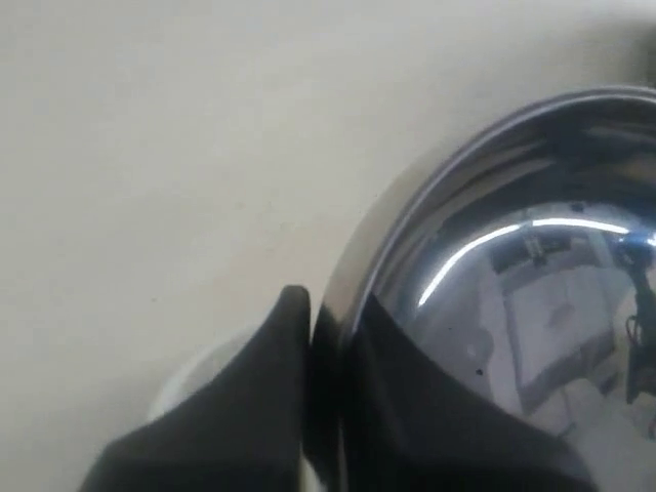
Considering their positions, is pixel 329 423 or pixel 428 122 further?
pixel 428 122

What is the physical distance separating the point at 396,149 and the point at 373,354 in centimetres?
22.6

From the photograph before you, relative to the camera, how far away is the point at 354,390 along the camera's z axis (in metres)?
0.08

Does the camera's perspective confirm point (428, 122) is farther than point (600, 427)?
Yes

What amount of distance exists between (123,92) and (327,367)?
21.4 centimetres

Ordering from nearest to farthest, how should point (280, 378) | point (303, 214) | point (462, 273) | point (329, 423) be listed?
point (280, 378)
point (329, 423)
point (462, 273)
point (303, 214)

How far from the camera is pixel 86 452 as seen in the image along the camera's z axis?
0.839 feet

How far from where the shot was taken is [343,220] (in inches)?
11.50

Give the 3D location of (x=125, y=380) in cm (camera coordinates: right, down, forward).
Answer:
(-10.3, 8.1, 26.1)

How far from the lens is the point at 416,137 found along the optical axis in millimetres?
304

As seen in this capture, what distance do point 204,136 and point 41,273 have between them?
0.345 ft

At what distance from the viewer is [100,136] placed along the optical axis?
258 mm

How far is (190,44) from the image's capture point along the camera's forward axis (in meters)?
0.27

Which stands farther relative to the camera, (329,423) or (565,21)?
(565,21)

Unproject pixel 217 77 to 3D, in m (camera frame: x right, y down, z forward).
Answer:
(-0.058, -0.079, 0.274)

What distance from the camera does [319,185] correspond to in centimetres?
28.8

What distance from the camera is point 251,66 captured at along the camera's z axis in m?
0.28

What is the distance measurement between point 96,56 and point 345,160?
0.461 feet

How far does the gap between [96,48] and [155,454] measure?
0.828 feet

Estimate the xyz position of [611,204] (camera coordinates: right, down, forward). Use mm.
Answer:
(95, -6, 169)

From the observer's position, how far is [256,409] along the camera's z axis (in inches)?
2.71

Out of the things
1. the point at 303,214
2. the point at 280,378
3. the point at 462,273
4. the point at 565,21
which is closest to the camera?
the point at 280,378

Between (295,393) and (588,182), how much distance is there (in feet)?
0.43
